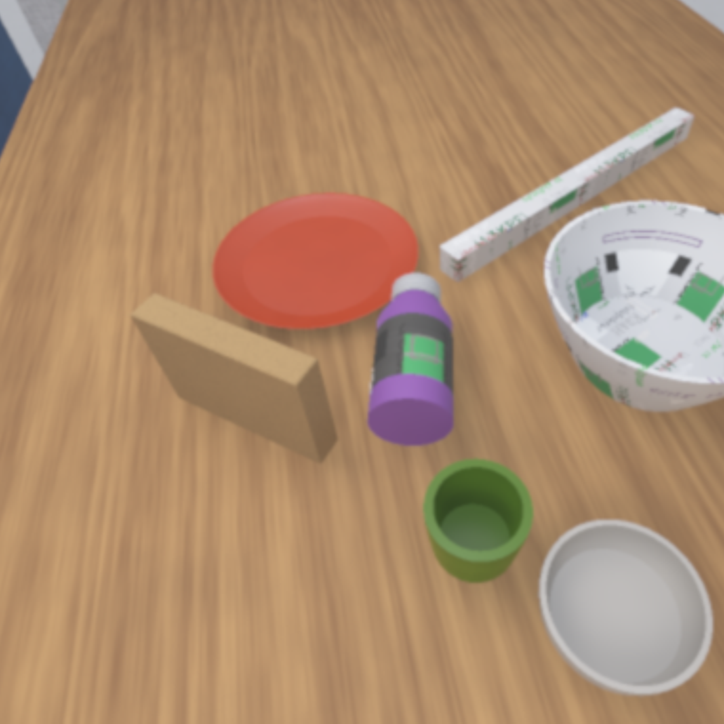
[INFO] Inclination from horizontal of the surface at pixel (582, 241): 71°
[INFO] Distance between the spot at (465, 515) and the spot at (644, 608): 3.5 inches
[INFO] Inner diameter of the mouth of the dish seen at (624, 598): 2.5 inches
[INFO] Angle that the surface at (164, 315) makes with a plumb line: 89°
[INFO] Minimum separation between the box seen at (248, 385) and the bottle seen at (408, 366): 0.7 inches
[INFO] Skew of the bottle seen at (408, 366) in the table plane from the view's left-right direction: 85°
